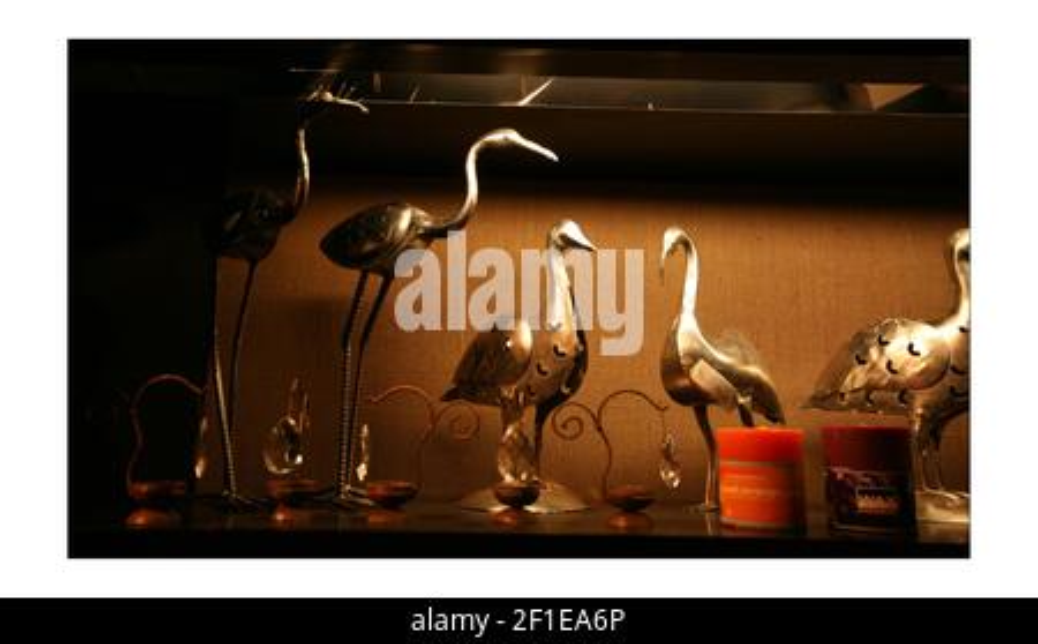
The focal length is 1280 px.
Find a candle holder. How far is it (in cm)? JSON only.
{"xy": [153, 488], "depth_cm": 122.3}
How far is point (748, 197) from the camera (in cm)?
155.4
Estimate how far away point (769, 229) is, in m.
1.55
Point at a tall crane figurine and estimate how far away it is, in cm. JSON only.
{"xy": [252, 245], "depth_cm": 133.0}
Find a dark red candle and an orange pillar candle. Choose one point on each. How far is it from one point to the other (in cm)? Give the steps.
Dark red candle: pixel (868, 478), depth ≈ 116.3 cm
Orange pillar candle: pixel (762, 478), depth ≈ 116.5 cm
Difference in the image plane ≈ 9.6 cm
Depth difference = 116.5 − 116.3 = 0.2 cm
Total distance = √(difference in the image plane² + depth difference²) = √(9.6² + 0.2²) = 9.6 cm
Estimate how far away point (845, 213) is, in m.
1.56
